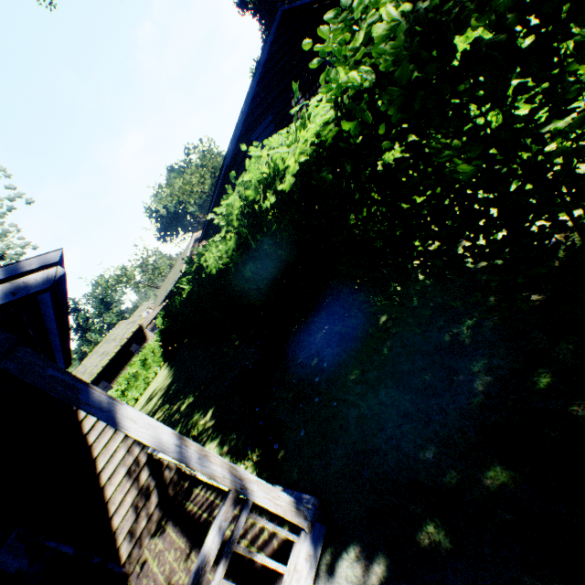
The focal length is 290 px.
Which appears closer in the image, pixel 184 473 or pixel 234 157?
pixel 184 473

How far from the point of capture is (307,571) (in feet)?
9.29

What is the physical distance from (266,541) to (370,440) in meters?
1.80

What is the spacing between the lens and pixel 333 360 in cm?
523

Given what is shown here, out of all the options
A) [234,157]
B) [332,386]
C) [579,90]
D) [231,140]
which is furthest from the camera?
[234,157]

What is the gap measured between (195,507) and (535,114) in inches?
292

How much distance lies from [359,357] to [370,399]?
0.87 meters

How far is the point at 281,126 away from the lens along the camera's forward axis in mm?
11750

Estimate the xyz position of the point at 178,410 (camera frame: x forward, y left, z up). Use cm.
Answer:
(1172, 456, -474)

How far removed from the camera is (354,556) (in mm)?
2770

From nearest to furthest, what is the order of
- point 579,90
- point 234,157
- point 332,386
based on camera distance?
point 579,90
point 332,386
point 234,157

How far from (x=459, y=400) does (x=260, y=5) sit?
6894cm

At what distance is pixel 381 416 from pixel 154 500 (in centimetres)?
585

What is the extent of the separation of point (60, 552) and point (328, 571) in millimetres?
14767

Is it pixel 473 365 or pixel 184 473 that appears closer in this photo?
pixel 473 365

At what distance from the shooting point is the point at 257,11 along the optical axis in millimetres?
53469

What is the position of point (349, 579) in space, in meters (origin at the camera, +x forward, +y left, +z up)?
(2.67, -0.52, -2.62)

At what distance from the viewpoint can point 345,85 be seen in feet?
6.59

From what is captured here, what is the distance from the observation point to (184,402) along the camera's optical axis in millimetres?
11883

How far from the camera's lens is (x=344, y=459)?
3607 millimetres

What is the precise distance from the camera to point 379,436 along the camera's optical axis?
11.2 feet

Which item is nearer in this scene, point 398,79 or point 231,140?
point 398,79

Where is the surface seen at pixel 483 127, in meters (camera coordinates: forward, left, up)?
(1.56, -1.02, 0.88)
